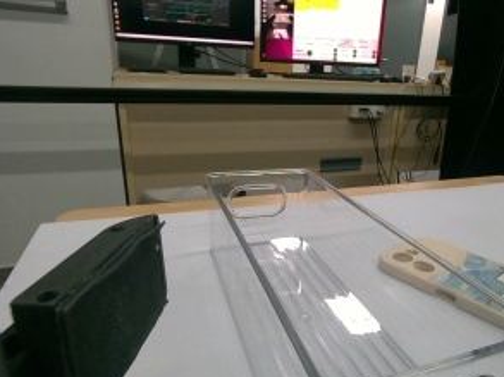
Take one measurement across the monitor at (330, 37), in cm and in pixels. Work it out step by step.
Actual size ≈ 62.3 cm
Endpoints: (260, 37), (382, 37)
Apparent size = 382 - 260 = 122 px
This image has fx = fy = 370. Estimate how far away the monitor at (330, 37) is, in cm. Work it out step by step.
Distance = focal length · actual size / apparent size = 370 · 62.3 / 122 = 188.9 cm
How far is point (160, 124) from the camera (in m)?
1.378
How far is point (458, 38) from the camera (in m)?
1.431
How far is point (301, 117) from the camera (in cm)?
156.7
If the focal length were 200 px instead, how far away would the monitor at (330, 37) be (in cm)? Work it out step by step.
Distance = focal length · actual size / apparent size = 200 · 62.3 / 122 = 102.1 cm
